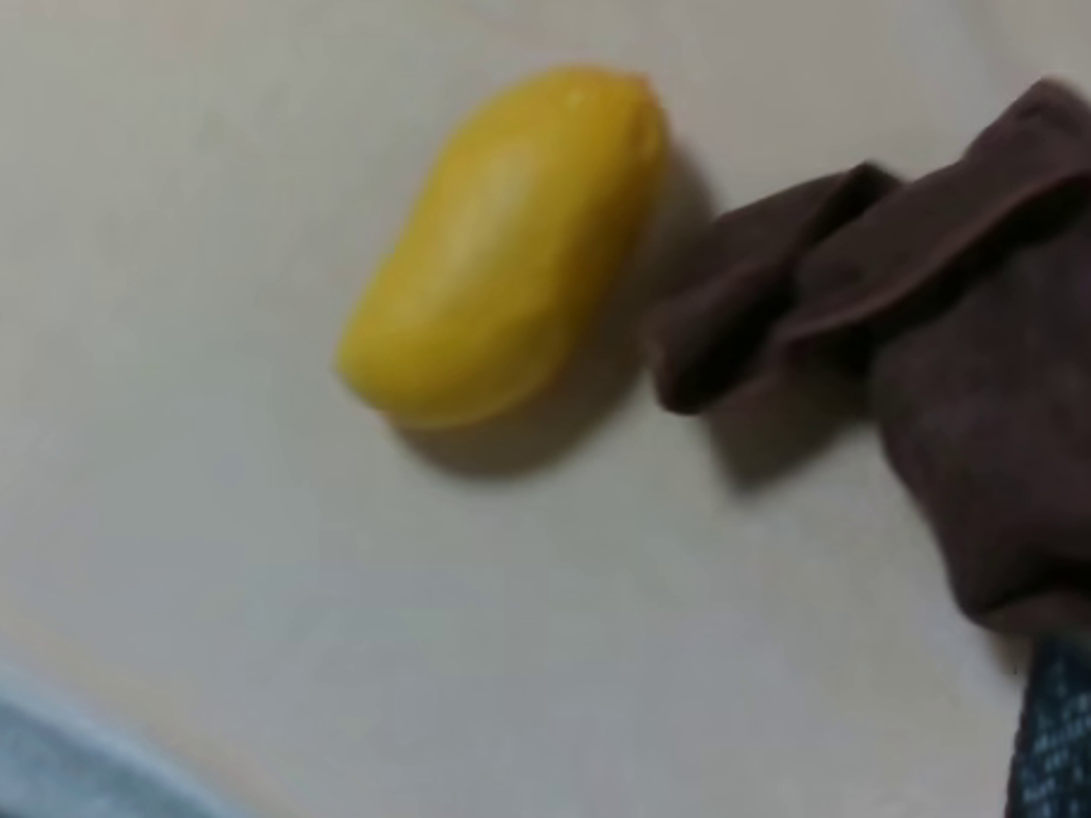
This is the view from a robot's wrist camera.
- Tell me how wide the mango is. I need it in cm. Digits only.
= 6.1
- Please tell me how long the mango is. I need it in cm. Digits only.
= 11.6
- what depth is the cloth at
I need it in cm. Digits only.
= 36.0
